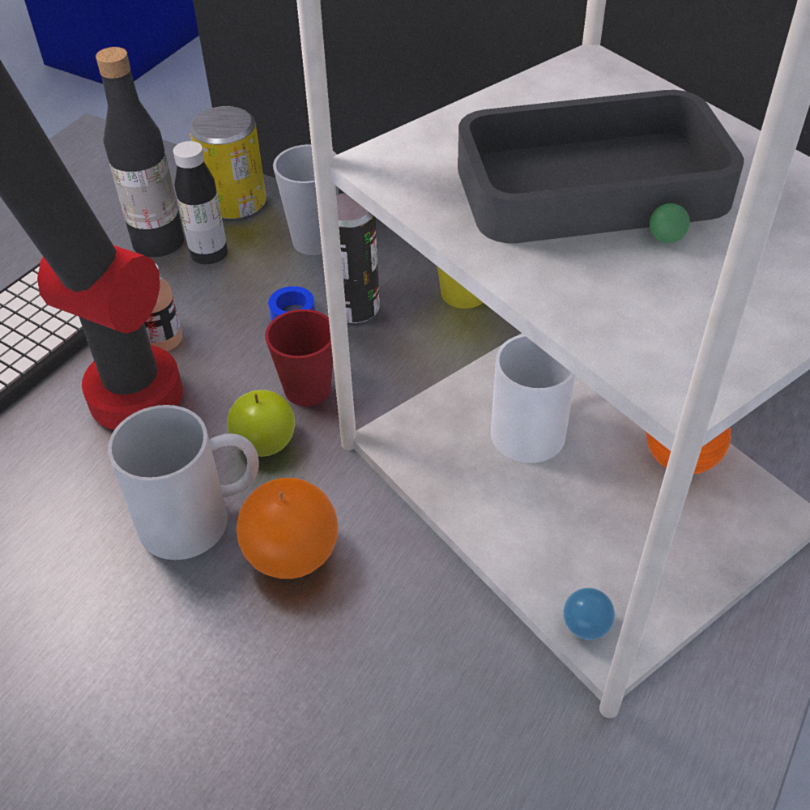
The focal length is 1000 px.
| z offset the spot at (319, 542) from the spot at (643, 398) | 0.252 m |
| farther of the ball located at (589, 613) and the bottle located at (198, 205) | the bottle |
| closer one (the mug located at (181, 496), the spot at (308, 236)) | the mug located at (181, 496) |
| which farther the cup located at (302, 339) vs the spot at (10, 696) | the cup located at (302, 339) |
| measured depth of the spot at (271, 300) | 1.058 m |
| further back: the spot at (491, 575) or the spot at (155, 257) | the spot at (155, 257) |
